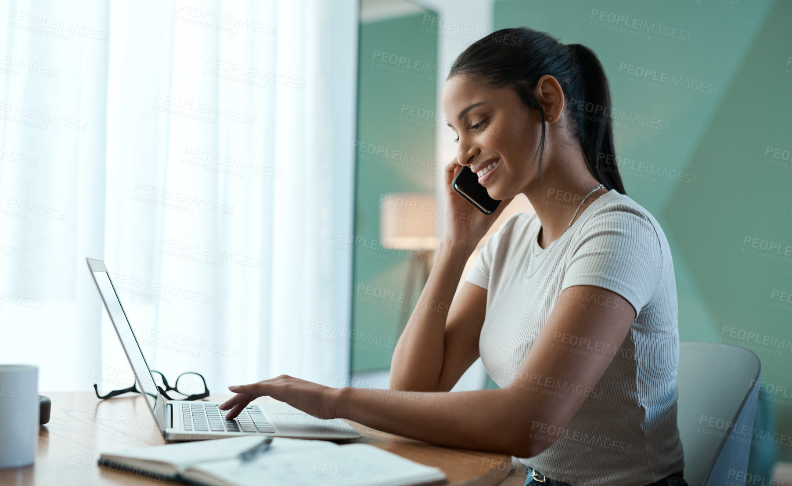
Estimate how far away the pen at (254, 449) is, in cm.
73.6
